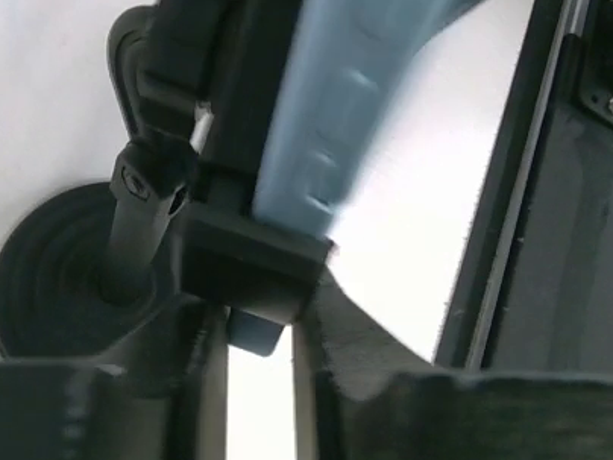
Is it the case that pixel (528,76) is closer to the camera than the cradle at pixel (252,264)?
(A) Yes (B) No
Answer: (B)
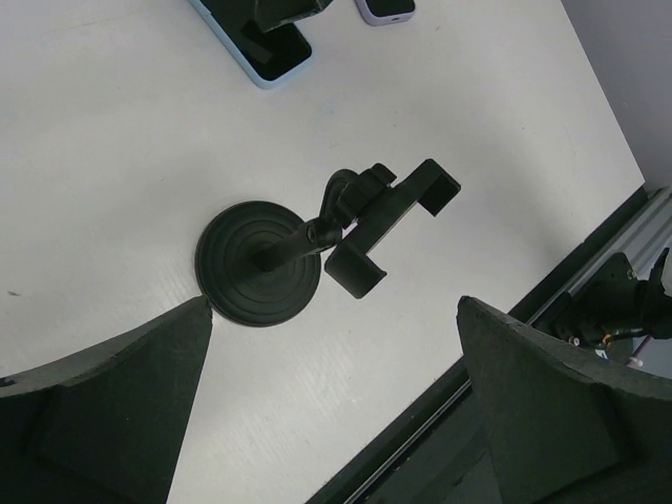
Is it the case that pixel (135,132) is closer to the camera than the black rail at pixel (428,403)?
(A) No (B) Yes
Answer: (B)
